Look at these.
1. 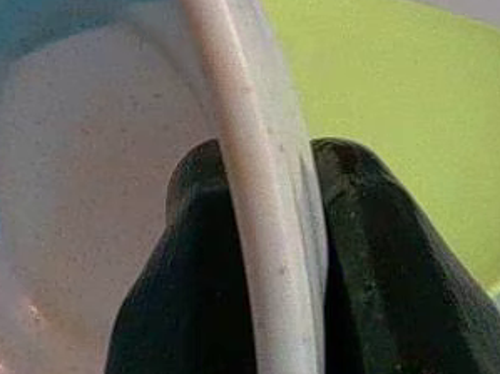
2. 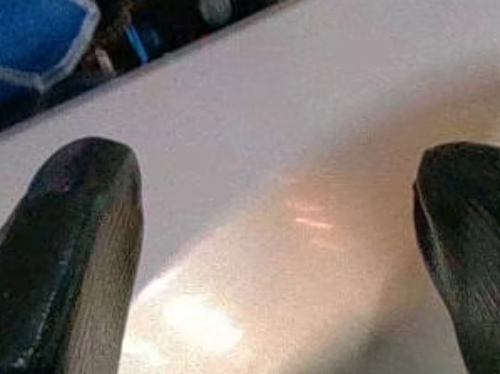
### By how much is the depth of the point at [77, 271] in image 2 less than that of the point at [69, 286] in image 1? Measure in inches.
3.3 inches

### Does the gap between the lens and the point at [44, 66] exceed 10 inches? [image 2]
yes

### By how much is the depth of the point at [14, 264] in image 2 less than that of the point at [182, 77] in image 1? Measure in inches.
1.8 inches

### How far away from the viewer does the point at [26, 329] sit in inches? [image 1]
6.2 inches

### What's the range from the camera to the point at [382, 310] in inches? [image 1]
2.5 inches

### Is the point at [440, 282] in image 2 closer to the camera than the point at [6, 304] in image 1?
yes

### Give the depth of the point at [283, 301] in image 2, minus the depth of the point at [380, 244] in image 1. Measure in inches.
7.5 inches

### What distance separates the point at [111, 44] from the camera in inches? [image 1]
4.8 inches

